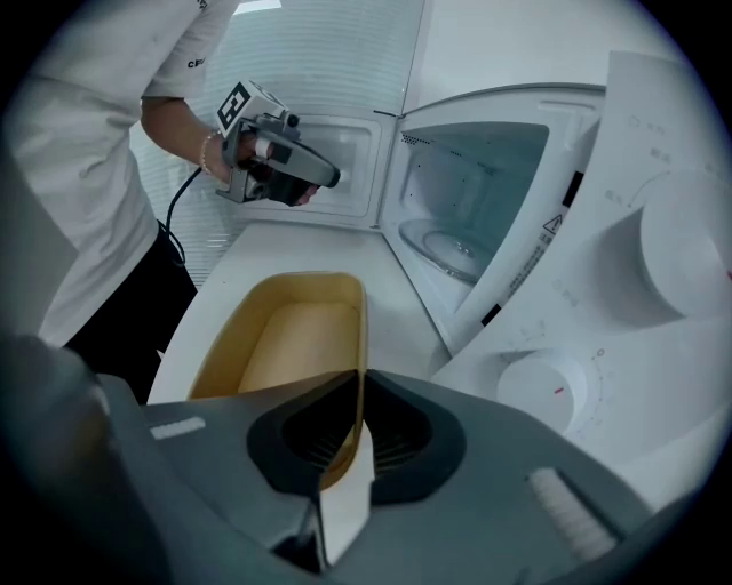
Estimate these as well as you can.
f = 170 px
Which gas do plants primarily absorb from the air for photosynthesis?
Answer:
Plants primarily absorb carbon dioxide for photosynthesis.
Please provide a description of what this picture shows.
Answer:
A wrist-mounted or hand-held gripper grasps the edge of a yellow container in front of an open white microwave, while a person in a white shirt holds another gripper device near the microwave door.
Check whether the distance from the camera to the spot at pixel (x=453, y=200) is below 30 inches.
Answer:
yes
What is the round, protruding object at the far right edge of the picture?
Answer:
A white control knob
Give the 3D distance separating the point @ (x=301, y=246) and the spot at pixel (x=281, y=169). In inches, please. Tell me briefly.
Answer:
Approximately 6.6 inches.
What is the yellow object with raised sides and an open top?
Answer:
A rectangular container
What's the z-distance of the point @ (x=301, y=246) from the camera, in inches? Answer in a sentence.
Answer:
I'd say 12.4 inches.
